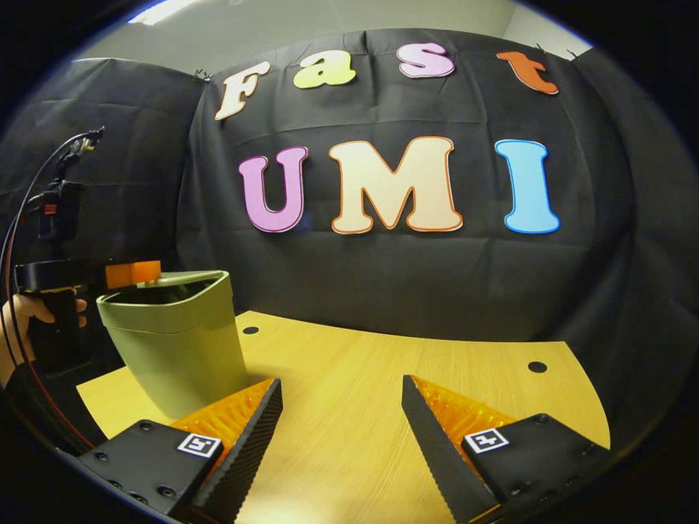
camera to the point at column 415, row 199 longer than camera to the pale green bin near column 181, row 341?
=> Yes
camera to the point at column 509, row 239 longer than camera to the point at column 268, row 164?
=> No
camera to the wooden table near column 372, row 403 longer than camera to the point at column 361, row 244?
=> No
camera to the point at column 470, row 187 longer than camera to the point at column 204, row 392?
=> Yes
